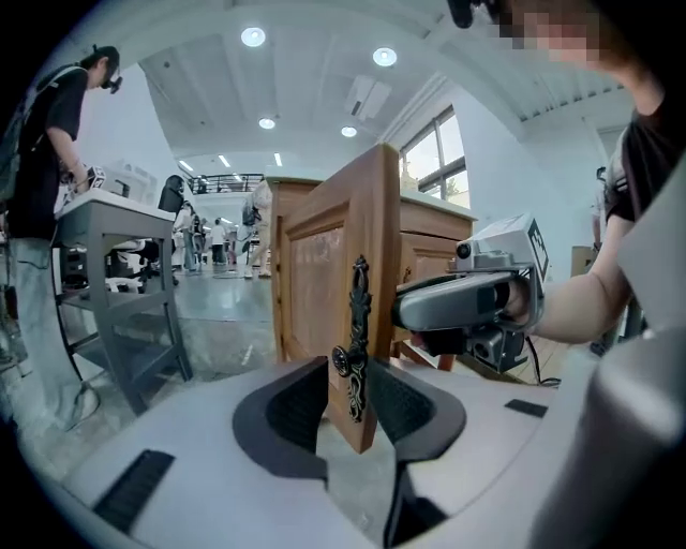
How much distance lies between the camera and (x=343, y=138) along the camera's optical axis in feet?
16.86

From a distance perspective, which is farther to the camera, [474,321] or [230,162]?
[230,162]

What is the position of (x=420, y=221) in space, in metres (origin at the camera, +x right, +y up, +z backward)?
(0.192, 0.141, -0.379)

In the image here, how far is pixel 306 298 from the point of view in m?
0.19

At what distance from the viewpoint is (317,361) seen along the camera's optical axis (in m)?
0.09

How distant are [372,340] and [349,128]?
667.3cm

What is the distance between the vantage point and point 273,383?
6.5cm

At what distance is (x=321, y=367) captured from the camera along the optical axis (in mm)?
90

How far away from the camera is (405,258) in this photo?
376 millimetres

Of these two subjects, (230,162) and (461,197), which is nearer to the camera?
(461,197)

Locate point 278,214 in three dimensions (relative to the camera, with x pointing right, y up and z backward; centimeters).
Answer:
(-13.0, 12.0, -29.0)

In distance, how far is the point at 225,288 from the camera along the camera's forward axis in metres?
1.41

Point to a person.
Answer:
[43,160]

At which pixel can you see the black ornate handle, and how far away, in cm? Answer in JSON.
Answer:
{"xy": [356, 332], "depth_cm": 11.2}

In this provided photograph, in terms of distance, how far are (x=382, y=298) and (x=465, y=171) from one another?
4.35 meters

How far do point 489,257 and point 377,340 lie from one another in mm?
133

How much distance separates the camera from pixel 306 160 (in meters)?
5.66

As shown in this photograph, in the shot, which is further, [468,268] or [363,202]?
[468,268]

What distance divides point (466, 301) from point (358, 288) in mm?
75
